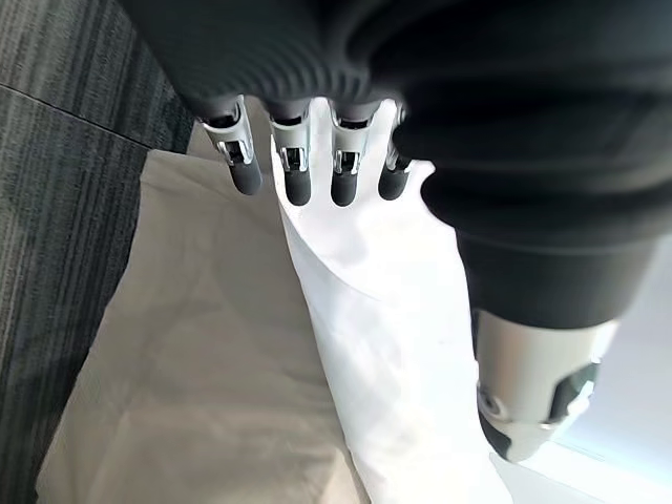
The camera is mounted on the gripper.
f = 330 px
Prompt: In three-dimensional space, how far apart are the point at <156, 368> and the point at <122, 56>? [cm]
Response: roughly 50.3 cm

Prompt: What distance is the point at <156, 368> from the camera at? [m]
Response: roughly 0.396 m

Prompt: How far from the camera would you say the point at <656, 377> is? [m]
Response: roughly 0.488 m

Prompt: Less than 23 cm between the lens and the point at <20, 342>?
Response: no

